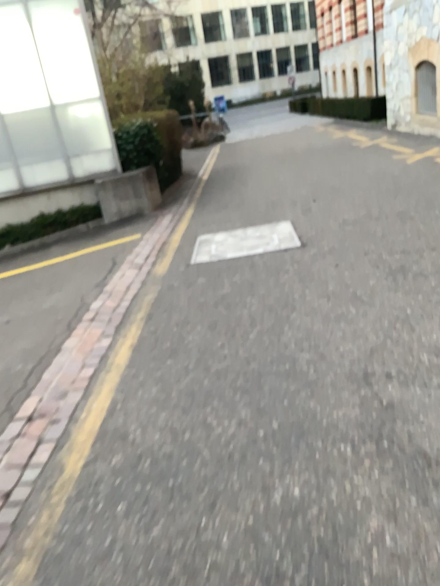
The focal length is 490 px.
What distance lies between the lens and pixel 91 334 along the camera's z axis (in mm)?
3633

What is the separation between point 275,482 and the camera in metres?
1.91

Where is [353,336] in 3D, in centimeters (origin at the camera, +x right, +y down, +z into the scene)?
(78, 29, 289)

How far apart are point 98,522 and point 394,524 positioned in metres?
1.07

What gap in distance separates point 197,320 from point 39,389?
1.16 meters

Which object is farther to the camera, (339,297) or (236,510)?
(339,297)

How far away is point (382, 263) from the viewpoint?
3.93 metres

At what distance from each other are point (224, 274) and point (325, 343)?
64.4 inches

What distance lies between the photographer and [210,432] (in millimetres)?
2287

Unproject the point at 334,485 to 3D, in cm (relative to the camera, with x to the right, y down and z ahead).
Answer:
(43, 74, 184)

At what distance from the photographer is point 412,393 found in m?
2.26

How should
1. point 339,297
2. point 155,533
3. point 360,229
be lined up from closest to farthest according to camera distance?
1. point 155,533
2. point 339,297
3. point 360,229

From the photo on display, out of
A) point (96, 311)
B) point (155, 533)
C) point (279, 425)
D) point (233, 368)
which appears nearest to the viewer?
point (155, 533)

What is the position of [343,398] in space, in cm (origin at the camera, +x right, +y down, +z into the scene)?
(59, 53, 234)

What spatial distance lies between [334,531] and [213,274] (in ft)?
9.65

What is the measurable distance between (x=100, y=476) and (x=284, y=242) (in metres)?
3.21

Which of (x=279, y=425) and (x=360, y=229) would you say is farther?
(x=360, y=229)

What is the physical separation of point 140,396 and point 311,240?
2.67 meters

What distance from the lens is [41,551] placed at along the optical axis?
1.80 m

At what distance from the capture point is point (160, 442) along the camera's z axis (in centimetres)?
229

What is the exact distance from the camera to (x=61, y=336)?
12.0ft

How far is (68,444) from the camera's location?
240cm

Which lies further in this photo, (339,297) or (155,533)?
(339,297)
